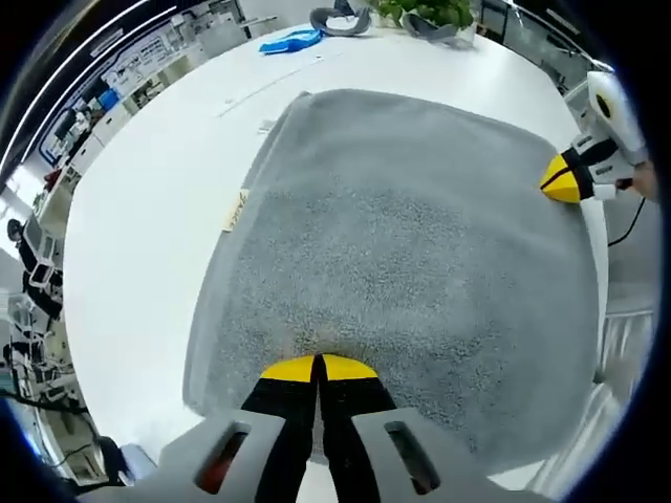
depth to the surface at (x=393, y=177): 152 millimetres
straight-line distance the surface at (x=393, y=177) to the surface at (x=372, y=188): 19 millimetres
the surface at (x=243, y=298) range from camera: 132 millimetres
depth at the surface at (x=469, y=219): 134 millimetres
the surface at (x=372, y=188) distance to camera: 150 millimetres
